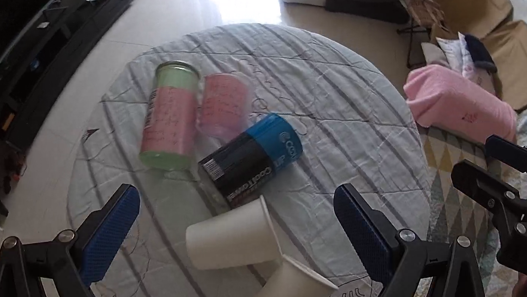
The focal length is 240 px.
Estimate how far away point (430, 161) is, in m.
0.60
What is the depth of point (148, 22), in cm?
161.0
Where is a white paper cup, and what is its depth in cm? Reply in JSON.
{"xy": [239, 237], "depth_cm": 20.1}
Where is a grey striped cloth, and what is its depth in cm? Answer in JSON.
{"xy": [353, 122], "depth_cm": 32.1}
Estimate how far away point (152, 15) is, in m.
1.65
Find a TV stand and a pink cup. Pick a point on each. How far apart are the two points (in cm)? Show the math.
TV stand: pixel (82, 20), depth ≈ 133.2 cm
Pink cup: pixel (226, 98), depth ≈ 28.6 cm
Gap in the image plane ≈ 128.4 cm
Depth gap = 133.2 − 28.6 = 104.6 cm
Distance = √(gap in the image plane² + depth gap²) = √(128.4² + 104.6²) = 165.6 cm
